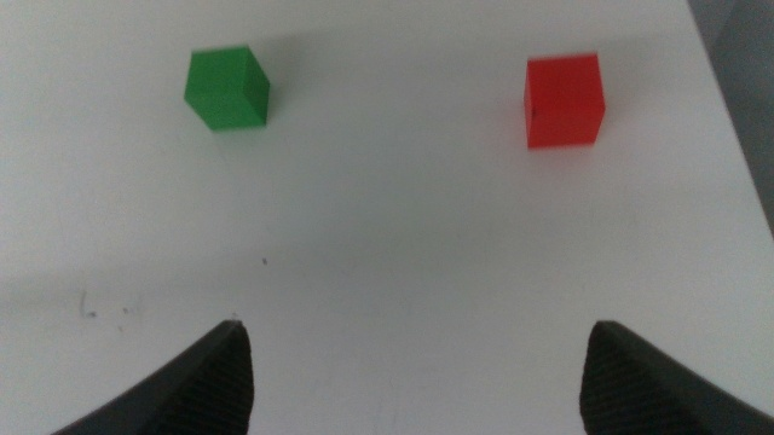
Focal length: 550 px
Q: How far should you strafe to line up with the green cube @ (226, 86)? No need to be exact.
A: Left 14 cm.
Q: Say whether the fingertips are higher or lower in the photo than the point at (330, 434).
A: Higher.
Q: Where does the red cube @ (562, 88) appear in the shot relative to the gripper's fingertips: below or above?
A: Above.
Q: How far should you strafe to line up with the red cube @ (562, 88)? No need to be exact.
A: Right 12 cm.
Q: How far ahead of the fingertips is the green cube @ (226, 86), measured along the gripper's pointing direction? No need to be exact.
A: 35 cm.
